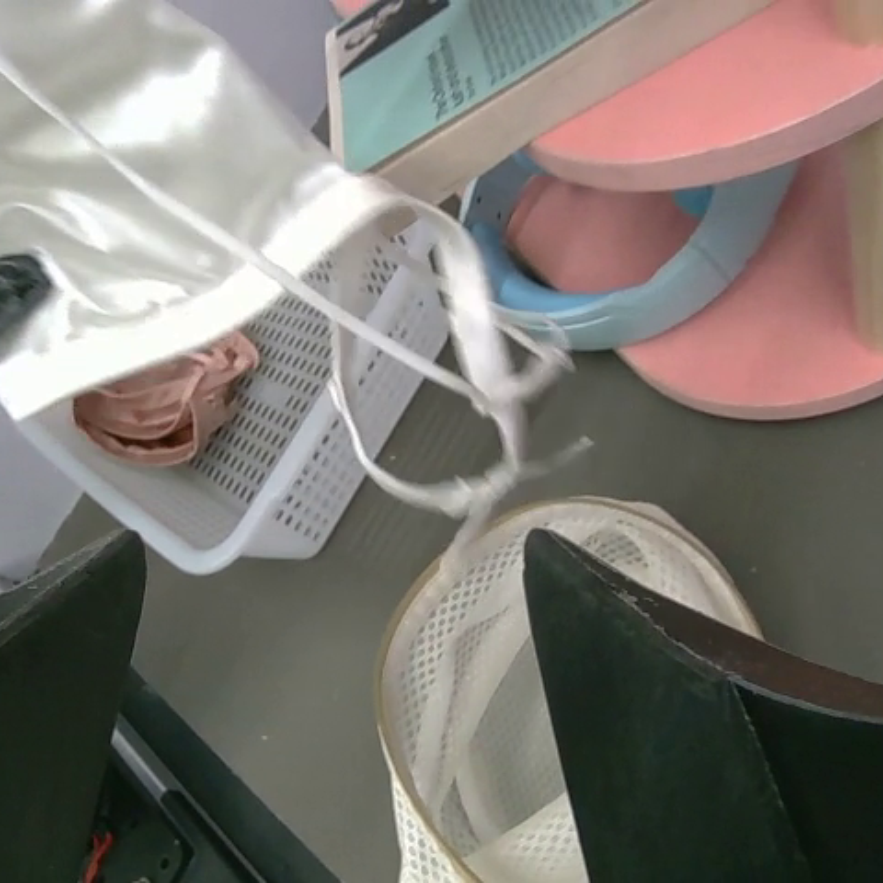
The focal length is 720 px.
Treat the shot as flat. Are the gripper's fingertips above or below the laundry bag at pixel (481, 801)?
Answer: above
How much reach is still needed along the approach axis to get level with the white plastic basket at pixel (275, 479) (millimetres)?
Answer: ~161 mm
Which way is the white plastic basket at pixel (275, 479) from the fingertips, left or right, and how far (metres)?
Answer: left by 0.037 m
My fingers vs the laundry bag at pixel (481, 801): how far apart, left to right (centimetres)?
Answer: right by 6.9 cm
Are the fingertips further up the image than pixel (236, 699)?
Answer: yes
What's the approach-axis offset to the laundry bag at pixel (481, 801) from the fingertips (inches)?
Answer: ~0.6 in
